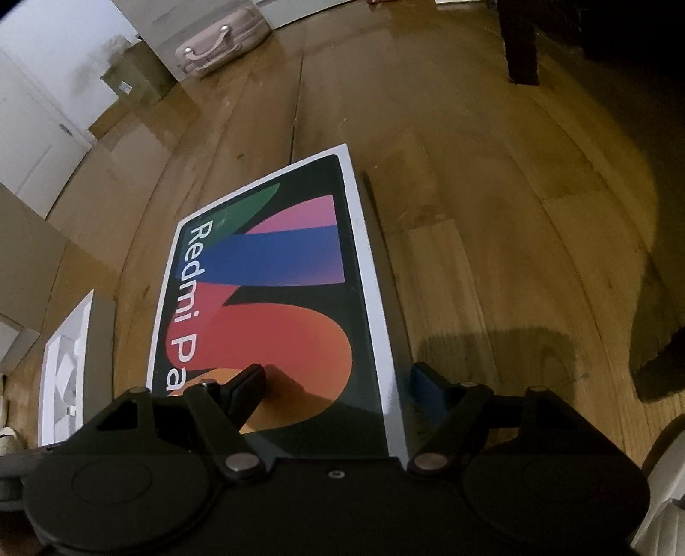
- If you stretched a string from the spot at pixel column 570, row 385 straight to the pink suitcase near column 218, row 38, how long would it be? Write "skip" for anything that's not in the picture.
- Around 103.7 centimeters
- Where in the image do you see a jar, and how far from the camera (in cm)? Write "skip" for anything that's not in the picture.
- skip
